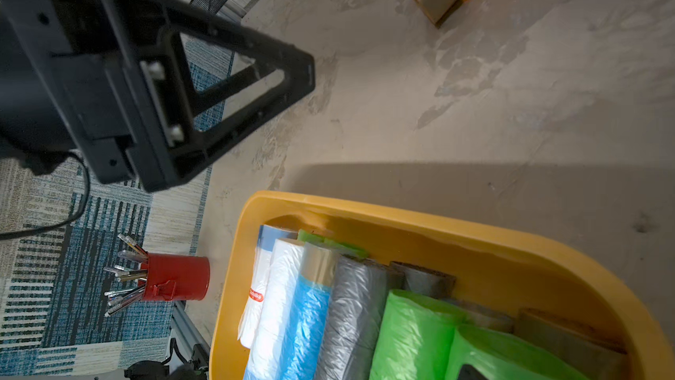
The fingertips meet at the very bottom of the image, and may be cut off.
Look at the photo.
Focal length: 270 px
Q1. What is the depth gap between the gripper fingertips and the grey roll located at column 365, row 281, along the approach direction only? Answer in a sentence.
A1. Measured along the approach axis, the fingertips are short of the grey roll located at column 365, row 281 by 7.7 cm.

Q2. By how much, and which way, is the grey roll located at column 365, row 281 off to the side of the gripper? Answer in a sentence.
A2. The left/right gap between the gripper fingers and the grey roll located at column 365, row 281 measures 2.5 cm right.

